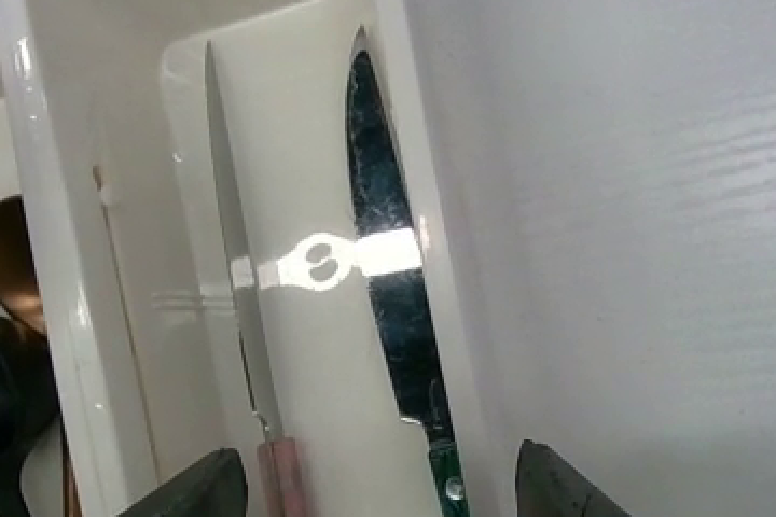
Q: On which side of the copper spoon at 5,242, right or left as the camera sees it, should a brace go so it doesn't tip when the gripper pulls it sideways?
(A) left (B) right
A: (B) right
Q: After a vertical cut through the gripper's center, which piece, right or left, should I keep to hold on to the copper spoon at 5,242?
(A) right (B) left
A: (B) left
